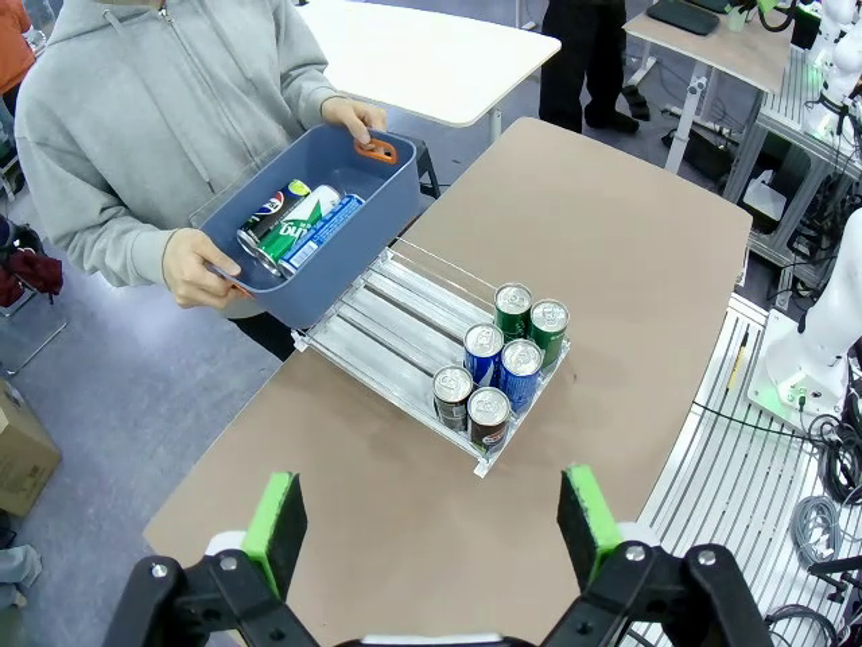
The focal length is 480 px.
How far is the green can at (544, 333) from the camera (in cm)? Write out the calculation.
True size ≈ 4.7 cm
Edge pixels: (530, 333), (564, 335)
Size in the image = sqrt((564 - 530)^2 + (335 - 333)^2) = 34 px
Distance from the camera = focal length * true size / size in the image = 480 * 4.7 / 34 = 66.4 cm
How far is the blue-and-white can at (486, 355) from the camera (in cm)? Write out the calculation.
True size ≈ 4.5 cm
Edge pixels: (465, 355), (500, 355)
Size in the image = 500 - 465 = 35 px
Distance from the camera = focal length * true size / size in the image = 480 * 4.5 / 35 = 61.7 cm
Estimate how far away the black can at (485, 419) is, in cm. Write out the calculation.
True size ≈ 4.8 cm
Edge pixels: (469, 419), (508, 419)
Size in the image = 508 - 469 = 39 px
Distance from the camera = focal length * true size / size in the image = 480 * 4.8 / 39 = 59.1 cm
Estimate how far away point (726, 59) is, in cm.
126.0
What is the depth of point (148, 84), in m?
0.533
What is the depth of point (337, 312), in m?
0.820
